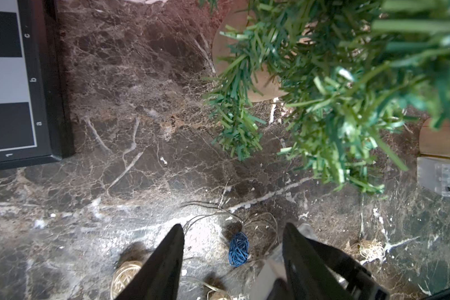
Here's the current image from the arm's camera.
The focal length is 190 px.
How far is the board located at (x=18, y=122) from where the fingertips are, in mm?
=> about 176mm
